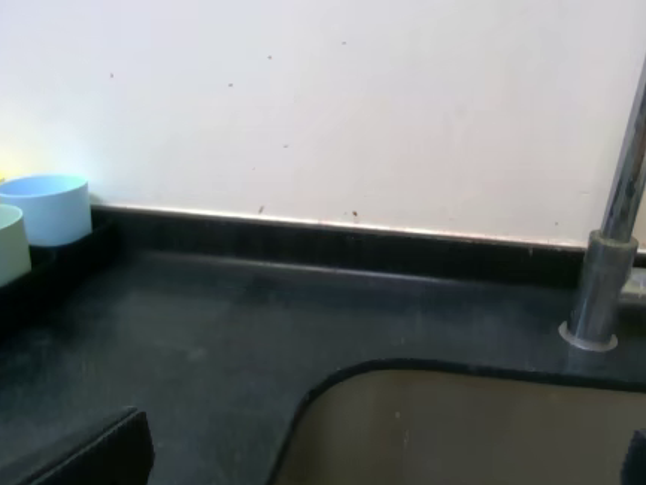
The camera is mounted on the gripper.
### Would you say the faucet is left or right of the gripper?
right

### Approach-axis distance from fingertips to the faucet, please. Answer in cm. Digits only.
26.4

